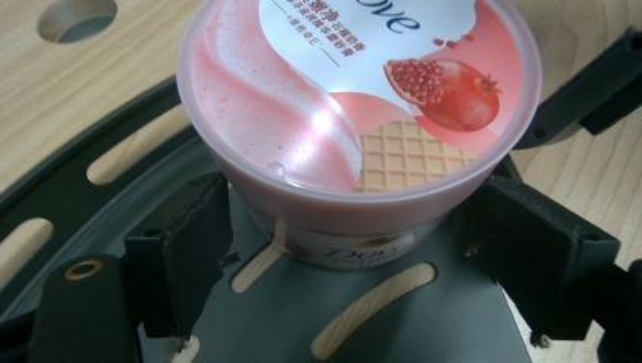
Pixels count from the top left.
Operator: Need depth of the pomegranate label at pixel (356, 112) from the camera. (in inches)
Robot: 3in.
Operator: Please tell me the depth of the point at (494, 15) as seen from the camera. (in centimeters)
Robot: 10cm.
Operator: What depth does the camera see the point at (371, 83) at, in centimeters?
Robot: 8cm.
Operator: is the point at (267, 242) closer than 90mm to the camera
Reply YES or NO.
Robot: NO.
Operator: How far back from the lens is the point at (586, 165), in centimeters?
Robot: 16cm.
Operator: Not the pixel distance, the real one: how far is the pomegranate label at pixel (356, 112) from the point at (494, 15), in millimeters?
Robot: 59mm.
